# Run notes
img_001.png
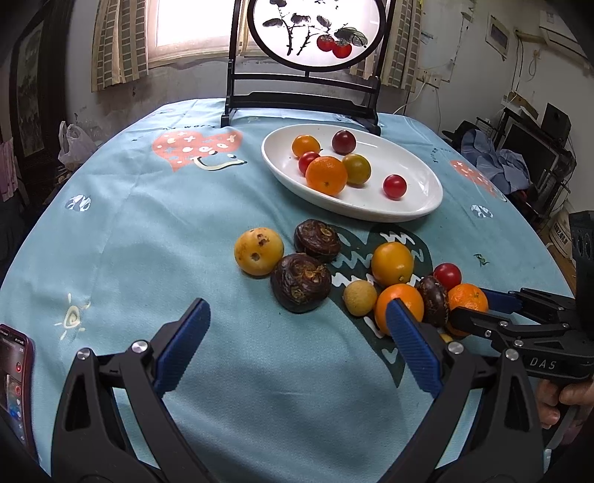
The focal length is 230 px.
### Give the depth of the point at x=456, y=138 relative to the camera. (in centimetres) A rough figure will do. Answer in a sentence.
The distance from the camera to the point at x=456, y=138 comes out to 97 cm.

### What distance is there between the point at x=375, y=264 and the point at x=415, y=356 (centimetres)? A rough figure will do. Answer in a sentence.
The point at x=415, y=356 lies at a distance from the point at x=375, y=264 of about 11 cm.

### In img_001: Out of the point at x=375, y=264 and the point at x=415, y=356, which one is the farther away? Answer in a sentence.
Comparing how far the point at x=375, y=264 and the point at x=415, y=356 are from the camera, the farther is the point at x=375, y=264.

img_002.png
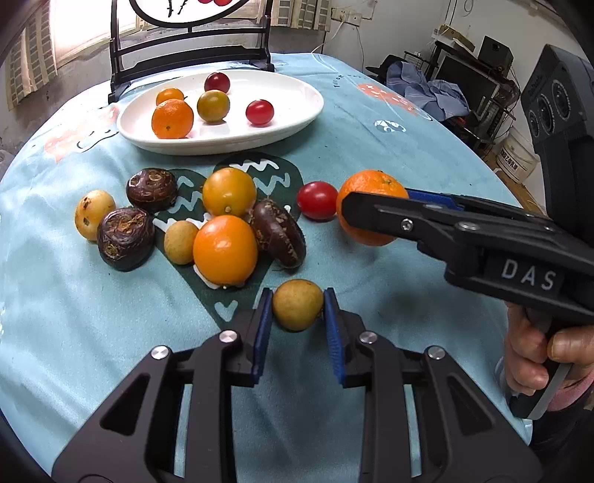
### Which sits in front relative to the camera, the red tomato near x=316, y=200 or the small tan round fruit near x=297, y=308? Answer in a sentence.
Depth-wise, of the red tomato near x=316, y=200 and the small tan round fruit near x=297, y=308, the nearer is the small tan round fruit.

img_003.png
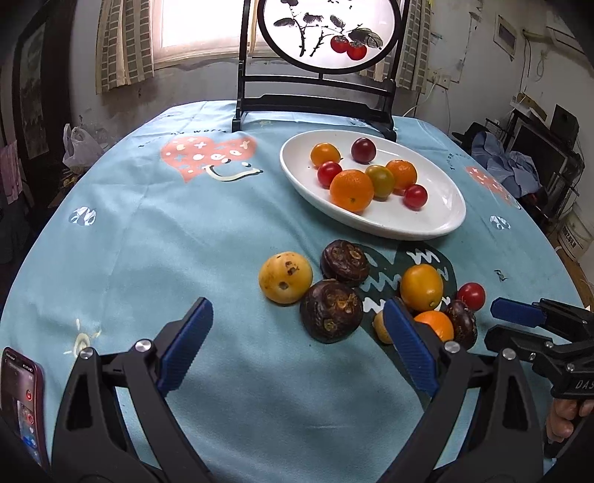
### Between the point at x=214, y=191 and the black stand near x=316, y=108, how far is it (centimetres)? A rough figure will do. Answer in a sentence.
The segment joining the black stand near x=316, y=108 and the point at x=214, y=191 has a length of 34 cm.

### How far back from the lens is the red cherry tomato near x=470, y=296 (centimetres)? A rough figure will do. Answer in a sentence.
The red cherry tomato near x=470, y=296 is at a depth of 16 cm.

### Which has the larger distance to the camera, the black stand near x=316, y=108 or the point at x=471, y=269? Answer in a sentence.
Of the two, the black stand near x=316, y=108 and the point at x=471, y=269, the farther is the black stand near x=316, y=108.

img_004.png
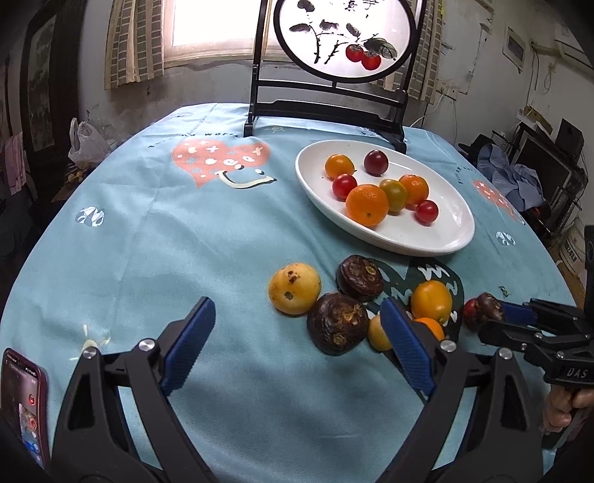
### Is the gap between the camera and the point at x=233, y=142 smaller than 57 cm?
Yep

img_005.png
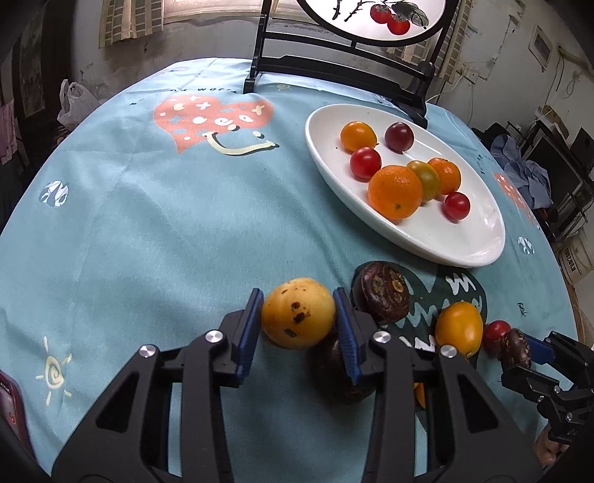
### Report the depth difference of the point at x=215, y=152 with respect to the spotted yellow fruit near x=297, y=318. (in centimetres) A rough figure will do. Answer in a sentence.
The point at x=215, y=152 sits deeper in the scene than the spotted yellow fruit near x=297, y=318, by 10 cm.

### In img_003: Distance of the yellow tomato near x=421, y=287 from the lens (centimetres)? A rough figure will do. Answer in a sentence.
The yellow tomato near x=421, y=287 has a depth from the camera of 15 cm.

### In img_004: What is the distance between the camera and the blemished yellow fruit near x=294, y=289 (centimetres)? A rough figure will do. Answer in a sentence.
Measured from the camera, the blemished yellow fruit near x=294, y=289 is 15 cm away.

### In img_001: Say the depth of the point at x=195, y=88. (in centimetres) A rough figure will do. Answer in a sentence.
The point at x=195, y=88 lies at roughly 87 cm from the camera.

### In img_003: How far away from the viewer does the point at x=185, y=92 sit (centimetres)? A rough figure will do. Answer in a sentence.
Relative to the camera, the point at x=185, y=92 sits at a depth of 86 cm.

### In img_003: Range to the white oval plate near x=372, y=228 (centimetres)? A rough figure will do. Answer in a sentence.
The camera depth at the white oval plate near x=372, y=228 is 19 cm.

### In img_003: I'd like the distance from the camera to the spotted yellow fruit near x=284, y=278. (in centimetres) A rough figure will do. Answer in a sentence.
The camera sees the spotted yellow fruit near x=284, y=278 at a depth of 15 cm.

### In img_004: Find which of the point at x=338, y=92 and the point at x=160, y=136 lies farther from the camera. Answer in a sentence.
Comparing the point at x=160, y=136 and the point at x=338, y=92, the more distant object is the point at x=338, y=92.

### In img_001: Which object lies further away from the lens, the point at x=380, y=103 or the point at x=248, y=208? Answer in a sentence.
Between the point at x=380, y=103 and the point at x=248, y=208, the object deeper in the scene is the point at x=380, y=103.

